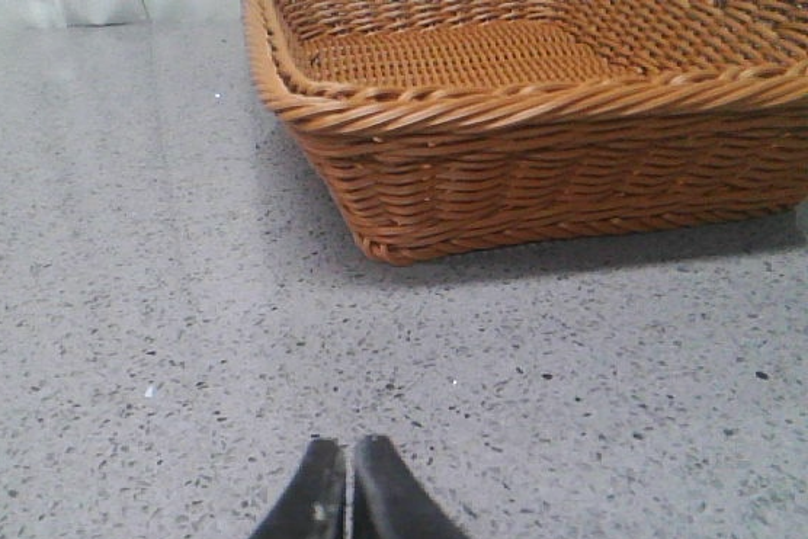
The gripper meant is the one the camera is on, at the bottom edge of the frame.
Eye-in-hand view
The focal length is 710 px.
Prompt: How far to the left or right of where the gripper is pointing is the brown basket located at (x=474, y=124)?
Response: 3.8 centimetres right

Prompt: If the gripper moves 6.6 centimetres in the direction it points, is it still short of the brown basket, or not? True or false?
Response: true

